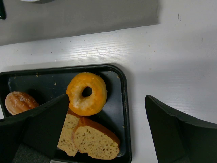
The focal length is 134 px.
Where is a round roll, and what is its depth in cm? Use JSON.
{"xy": [18, 102], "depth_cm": 30.1}
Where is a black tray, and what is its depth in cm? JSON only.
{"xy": [124, 111], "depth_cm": 27.2}
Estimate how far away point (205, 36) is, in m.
0.222
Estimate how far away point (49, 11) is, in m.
0.273
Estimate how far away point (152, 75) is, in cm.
25.8
